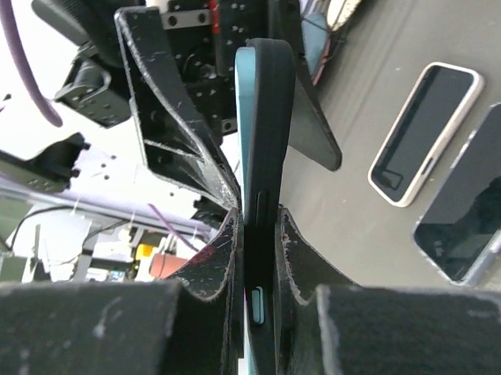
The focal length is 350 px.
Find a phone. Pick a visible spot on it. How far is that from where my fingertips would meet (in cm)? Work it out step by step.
Where the fingertips would meet: pixel (263, 213), depth ≈ 14.9 cm
Phone: pixel (446, 89), depth ≈ 34.2 cm
Ahead = object depth - fingertip depth = 34.2 - 14.9 = 19.3 cm
Right of the fingertips ≈ 17.8 cm
Down from the fingertips ≈ -9.7 cm
Distance = sqrt(ahead^2 + right^2 + down^2) = sqrt(19.3^2 + 17.8^2 + (-9.7)^2) = 28.0 cm
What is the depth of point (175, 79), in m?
0.19
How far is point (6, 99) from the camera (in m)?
0.43
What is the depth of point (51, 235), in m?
0.85
